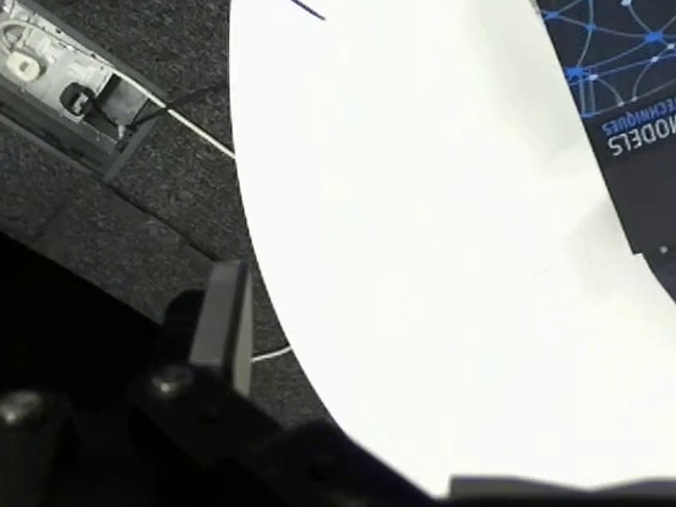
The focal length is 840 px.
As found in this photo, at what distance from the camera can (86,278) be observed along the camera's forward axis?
4.948 feet

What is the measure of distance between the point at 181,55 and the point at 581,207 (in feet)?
2.803

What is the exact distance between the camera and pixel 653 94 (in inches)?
17.55

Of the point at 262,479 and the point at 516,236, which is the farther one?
the point at 516,236

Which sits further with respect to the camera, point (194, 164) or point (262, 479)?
point (194, 164)

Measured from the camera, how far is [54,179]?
55.27 inches

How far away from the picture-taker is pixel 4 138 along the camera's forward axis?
1363 millimetres

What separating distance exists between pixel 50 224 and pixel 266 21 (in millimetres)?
1052

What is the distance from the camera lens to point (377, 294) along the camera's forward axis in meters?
0.627

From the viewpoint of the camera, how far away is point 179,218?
144.6 cm

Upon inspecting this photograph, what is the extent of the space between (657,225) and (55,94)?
3.525ft

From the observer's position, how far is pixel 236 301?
14.1 centimetres

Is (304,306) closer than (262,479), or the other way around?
(262,479)

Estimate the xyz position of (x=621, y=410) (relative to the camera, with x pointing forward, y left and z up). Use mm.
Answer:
(689, -226, -124)

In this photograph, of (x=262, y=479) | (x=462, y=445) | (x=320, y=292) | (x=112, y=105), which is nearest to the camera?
(x=262, y=479)

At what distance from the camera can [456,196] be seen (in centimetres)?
58.1

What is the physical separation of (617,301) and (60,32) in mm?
972

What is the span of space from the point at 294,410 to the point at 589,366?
1.084m

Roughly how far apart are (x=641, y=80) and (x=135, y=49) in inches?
38.86

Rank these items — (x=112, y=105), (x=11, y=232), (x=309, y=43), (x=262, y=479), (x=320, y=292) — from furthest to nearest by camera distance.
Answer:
(x=11, y=232), (x=112, y=105), (x=320, y=292), (x=309, y=43), (x=262, y=479)

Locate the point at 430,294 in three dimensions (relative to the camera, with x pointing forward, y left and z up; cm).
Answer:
(62.7, -6.8, -3.0)

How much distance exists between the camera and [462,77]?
0.532 metres

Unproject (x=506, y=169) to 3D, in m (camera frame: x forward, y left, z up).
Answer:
(0.569, -0.114, 0.057)
